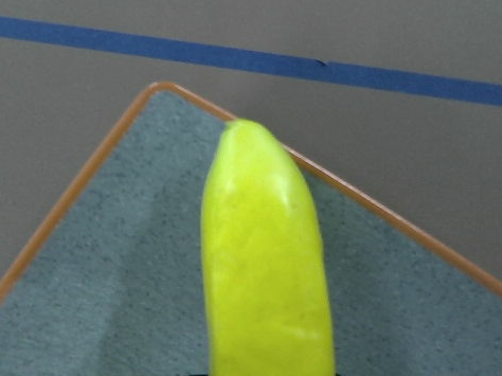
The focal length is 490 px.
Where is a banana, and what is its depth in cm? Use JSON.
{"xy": [266, 296], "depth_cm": 12.4}
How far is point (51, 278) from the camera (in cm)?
16.6
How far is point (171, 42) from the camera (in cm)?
23.3
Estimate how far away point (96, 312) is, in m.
0.173
